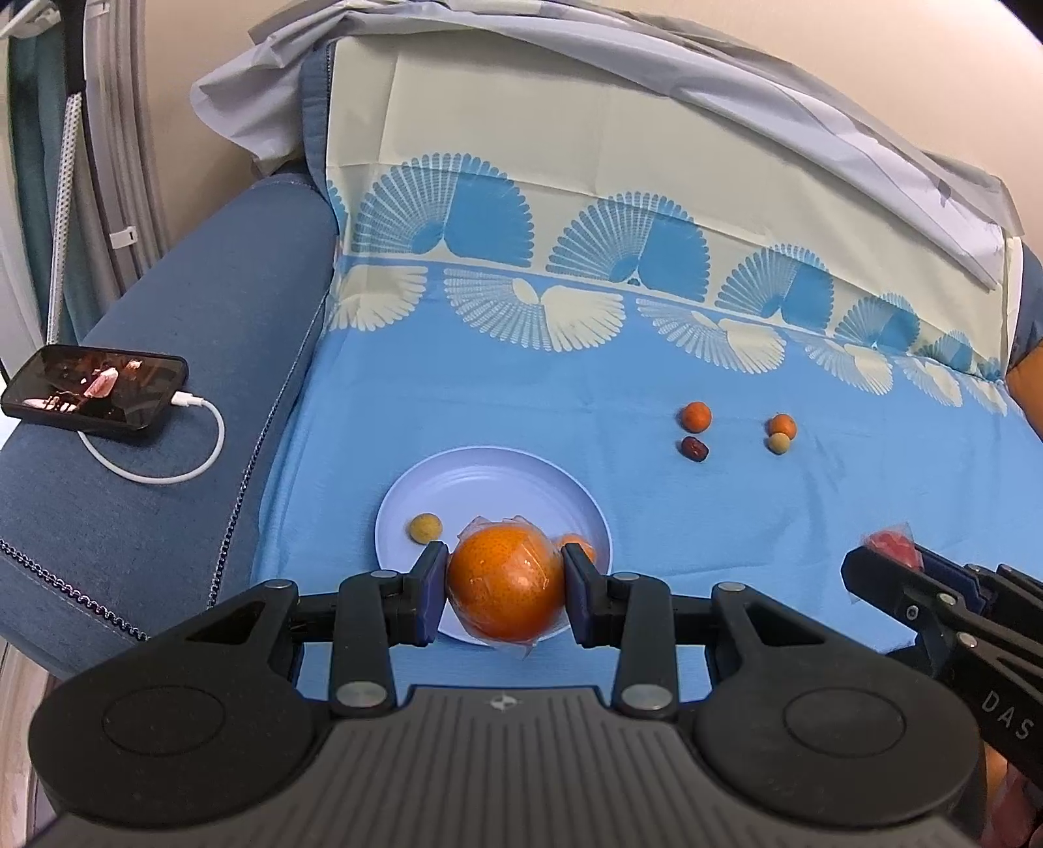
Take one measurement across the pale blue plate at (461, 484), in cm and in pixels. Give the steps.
Physical span ≈ 19.4 cm
Edge pixels: (379, 508), (600, 510)
Span in the image = √((600 − 379)² + (510 − 508)²) = 221 px
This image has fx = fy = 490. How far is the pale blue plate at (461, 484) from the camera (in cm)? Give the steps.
Depth = focal length × physical span ÷ span in the image = 490 × 19.4 ÷ 221 = 43.0 cm
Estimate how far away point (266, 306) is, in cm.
42.8
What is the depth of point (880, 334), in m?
0.79
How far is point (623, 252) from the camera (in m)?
0.70
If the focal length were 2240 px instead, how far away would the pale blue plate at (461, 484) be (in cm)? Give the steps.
Depth = focal length × physical span ÷ span in the image = 2240 × 19.4 ÷ 221 = 196.6 cm
